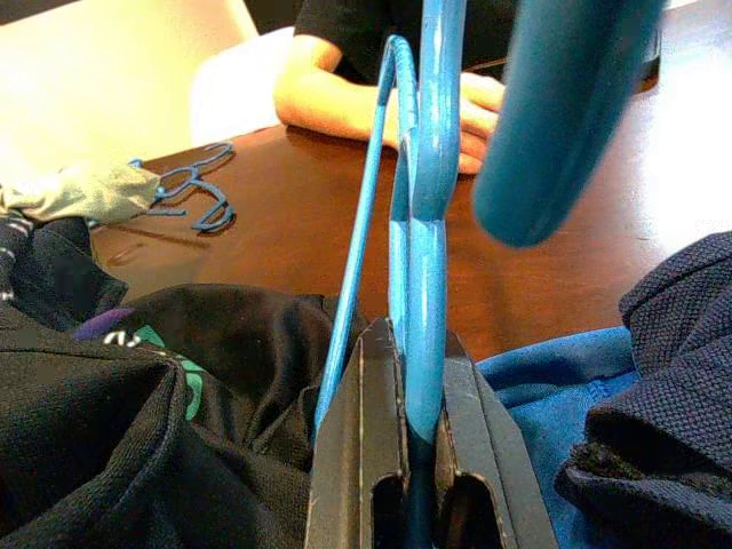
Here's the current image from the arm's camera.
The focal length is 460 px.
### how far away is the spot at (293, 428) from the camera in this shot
approximately 18.6 centimetres

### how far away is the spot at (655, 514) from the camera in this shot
approximately 10.3 centimetres

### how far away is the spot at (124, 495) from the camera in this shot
approximately 8.2 centimetres

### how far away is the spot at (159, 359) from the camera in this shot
approximately 10.6 centimetres

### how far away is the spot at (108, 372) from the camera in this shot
approximately 10.3 centimetres

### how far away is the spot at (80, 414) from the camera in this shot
approximately 9.9 centimetres

